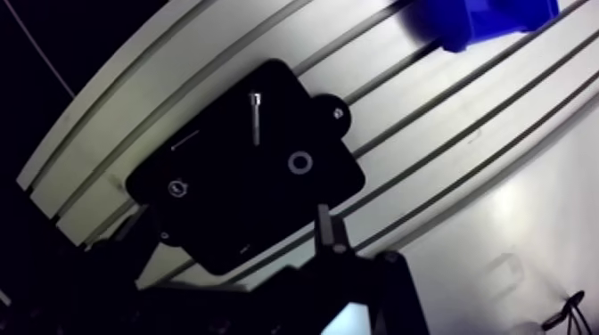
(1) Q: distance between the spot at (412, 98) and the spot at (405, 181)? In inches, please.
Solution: 3.5 in.
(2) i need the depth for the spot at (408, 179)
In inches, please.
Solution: 13.7 in.
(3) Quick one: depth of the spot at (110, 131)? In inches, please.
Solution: 12.1 in.
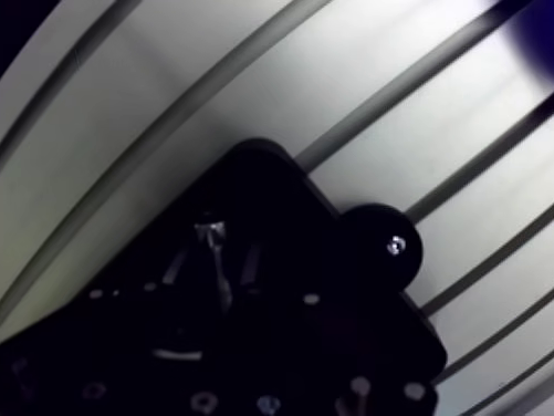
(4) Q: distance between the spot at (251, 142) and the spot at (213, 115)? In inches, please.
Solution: 0.7 in.
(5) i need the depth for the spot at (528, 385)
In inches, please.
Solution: 9.0 in.
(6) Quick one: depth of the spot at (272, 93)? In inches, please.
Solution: 6.5 in.
